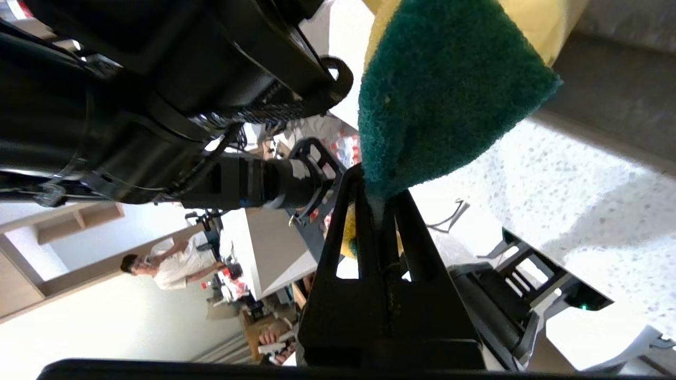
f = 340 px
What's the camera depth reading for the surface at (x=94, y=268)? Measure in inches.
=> 117.6 in
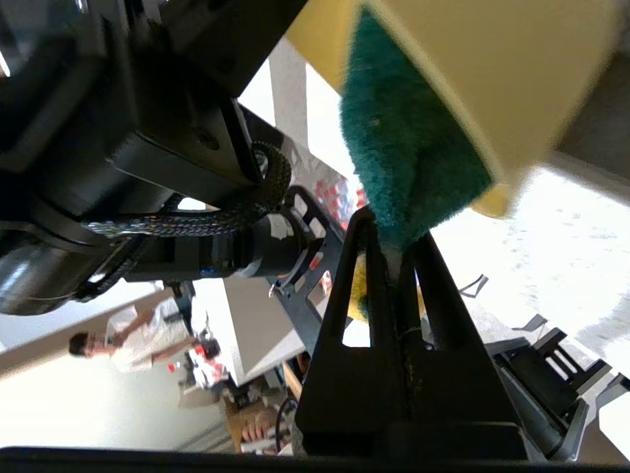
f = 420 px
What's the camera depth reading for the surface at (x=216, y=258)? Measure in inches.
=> 18.8 in
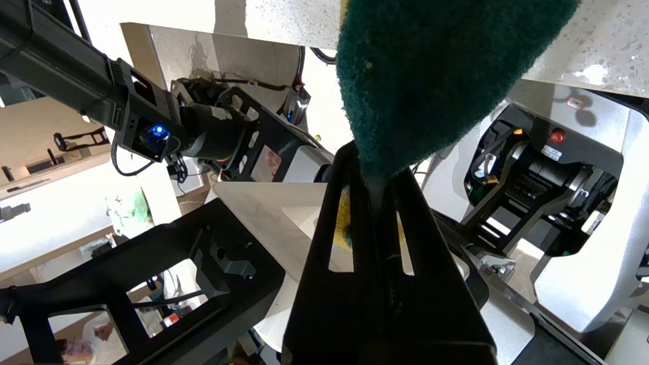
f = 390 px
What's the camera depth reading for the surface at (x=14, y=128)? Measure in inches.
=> 100.9 in
